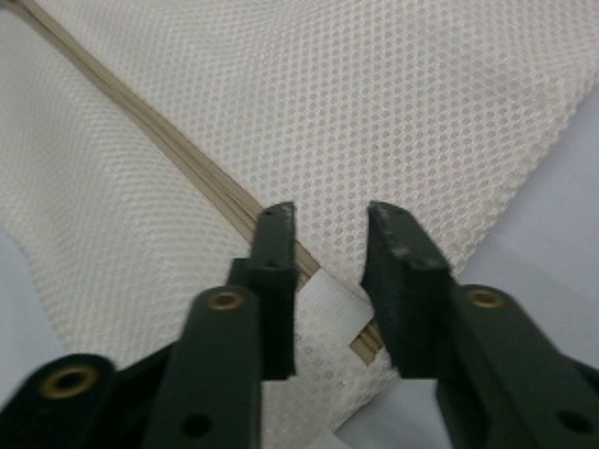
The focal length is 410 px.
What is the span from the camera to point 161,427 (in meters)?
0.048

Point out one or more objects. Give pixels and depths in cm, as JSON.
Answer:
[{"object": "zipper", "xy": [145, 122], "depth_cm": 17.8}]

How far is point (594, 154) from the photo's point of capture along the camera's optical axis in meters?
0.136

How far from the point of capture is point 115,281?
0.137 meters

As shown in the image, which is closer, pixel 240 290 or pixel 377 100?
pixel 240 290

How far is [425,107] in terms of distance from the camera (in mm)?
144

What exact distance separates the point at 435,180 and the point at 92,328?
11.9cm

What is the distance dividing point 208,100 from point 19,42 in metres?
0.131

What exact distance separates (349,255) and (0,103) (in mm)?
202

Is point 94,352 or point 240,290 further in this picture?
point 94,352

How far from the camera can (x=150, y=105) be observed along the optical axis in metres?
0.180

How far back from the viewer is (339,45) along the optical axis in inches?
6.49

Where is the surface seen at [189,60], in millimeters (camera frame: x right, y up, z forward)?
(-49, 73, 181)

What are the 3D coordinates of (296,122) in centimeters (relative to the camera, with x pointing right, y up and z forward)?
(-0.1, 3.9, 15.5)

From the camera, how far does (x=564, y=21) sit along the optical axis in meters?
0.153

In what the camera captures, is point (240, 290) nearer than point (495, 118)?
Yes

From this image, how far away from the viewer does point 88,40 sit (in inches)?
8.07

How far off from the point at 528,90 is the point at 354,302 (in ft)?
0.307
